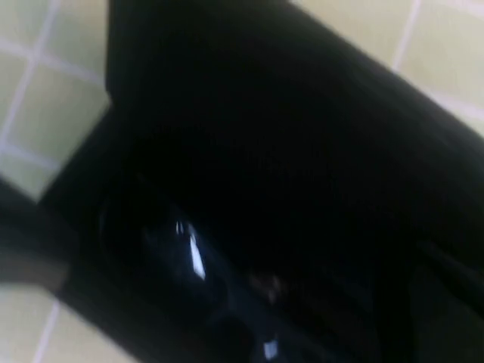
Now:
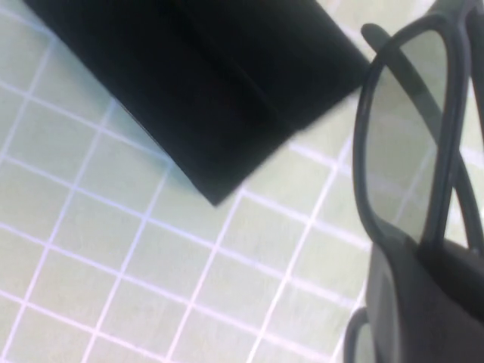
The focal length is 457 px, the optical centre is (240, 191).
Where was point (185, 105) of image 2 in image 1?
out of view
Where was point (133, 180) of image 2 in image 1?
out of view
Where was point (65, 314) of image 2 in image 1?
out of view
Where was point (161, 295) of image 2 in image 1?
out of view
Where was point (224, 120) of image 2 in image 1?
out of view
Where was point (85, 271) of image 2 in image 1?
out of view
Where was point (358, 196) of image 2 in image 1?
out of view
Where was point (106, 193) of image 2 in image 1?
out of view
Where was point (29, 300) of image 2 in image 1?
out of view
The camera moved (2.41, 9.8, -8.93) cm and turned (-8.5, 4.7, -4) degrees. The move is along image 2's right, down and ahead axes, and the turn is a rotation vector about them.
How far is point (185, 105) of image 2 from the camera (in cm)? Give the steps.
Same point in image 1: out of view, so can't triangulate
Depth ≈ 25.3 cm
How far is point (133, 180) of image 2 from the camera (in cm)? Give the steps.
Same point in image 1: out of view, so can't triangulate
Depth ≈ 28.8 cm
